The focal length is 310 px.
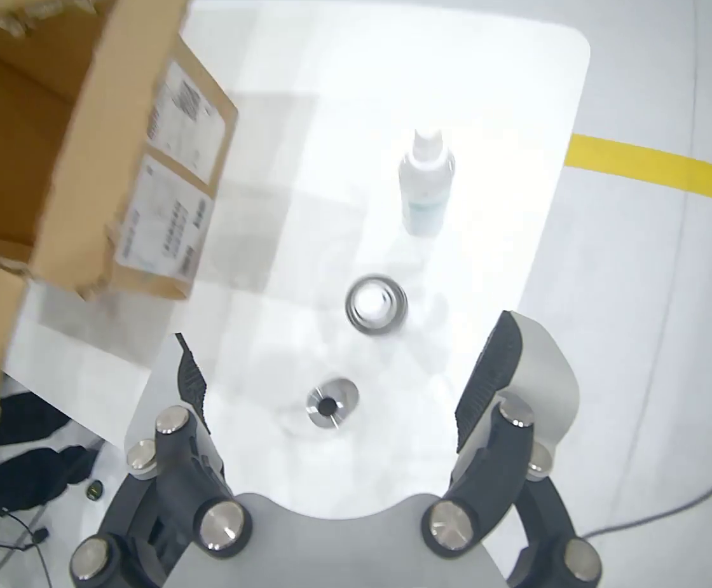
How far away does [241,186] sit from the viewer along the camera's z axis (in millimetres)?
349

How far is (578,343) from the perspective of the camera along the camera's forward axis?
30.64 inches

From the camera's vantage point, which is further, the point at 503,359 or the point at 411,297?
the point at 411,297

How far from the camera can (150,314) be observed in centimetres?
35.8

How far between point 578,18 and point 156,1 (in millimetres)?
1304

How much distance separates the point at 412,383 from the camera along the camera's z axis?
0.953 feet

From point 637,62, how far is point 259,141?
1.209 m

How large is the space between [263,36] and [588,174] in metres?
0.880

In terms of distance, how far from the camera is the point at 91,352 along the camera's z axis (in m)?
0.372

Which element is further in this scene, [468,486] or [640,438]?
[640,438]

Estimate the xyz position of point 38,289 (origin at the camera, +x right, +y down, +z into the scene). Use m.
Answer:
(-0.449, -0.005, 0.402)

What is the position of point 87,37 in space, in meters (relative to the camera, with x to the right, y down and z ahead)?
(-0.267, -0.256, 0.275)

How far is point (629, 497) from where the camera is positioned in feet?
2.315

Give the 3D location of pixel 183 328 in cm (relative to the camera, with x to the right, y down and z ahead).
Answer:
(-20.2, 4.3, 34.7)

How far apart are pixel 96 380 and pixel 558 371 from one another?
48.4cm

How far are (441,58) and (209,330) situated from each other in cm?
38.7

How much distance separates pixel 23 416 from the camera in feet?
2.614

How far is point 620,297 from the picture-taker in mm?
772

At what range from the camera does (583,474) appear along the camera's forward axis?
73.4cm

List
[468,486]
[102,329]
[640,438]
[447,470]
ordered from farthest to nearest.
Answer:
1. [640,438]
2. [102,329]
3. [447,470]
4. [468,486]

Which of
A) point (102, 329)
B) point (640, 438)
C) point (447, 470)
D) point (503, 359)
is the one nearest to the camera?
point (503, 359)

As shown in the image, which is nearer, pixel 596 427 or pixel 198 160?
pixel 198 160

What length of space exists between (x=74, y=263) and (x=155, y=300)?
18.2 cm
